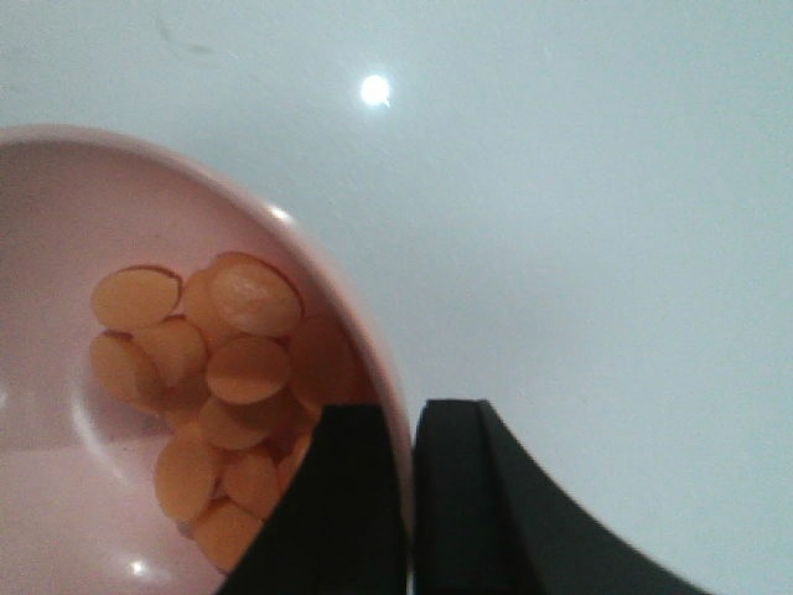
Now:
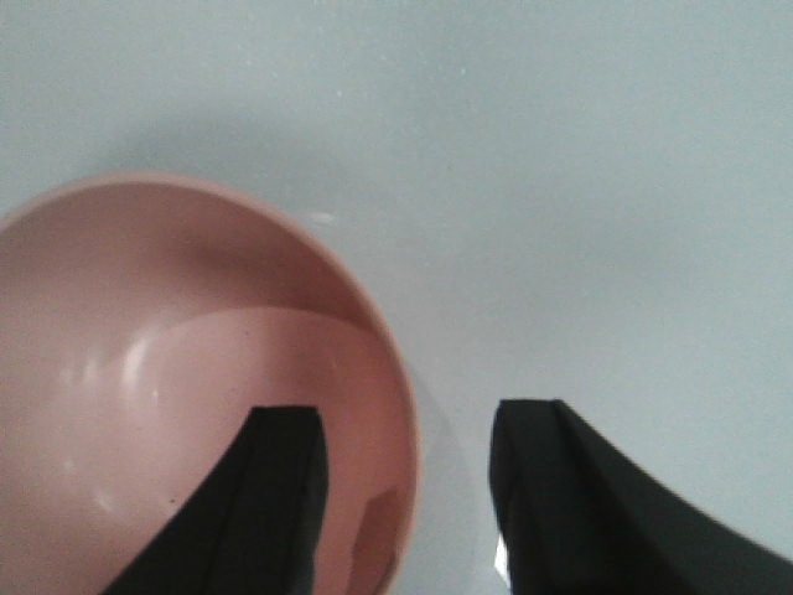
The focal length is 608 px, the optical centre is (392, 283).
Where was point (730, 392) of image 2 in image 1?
out of view
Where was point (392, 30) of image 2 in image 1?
[544, 293]
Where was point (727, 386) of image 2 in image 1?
out of view
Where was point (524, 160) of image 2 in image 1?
[648, 397]
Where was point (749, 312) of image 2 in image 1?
out of view
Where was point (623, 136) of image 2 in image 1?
[723, 385]
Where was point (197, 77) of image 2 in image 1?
[394, 315]
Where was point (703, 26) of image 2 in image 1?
[774, 311]
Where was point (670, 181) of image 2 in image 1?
[761, 422]
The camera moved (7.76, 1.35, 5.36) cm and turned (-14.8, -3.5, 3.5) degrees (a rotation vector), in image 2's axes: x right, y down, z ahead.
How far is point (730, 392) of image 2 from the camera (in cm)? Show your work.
Match in image 1: out of view, so can't triangulate
Depth ≈ 18.6 cm
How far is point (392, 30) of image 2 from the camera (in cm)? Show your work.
Match in image 1: (544, 293)
Lens distortion: small
Corrected for the turn = (544, 293) rotated by (14.8, 3.5, -3.5) degrees = (585, 121)
Shift in x = 585 - 392 = 193 px
Pixels from centre = 585 - 392 = 193 px
Depth = (focal length · move right - pixels from centre · move ahead) / shift = (608 · 7.76 - 193 · 5.36) / 193 = (4718.08 - 1034.48) / 193 = 3683.6 / 193 = 19.1 cm
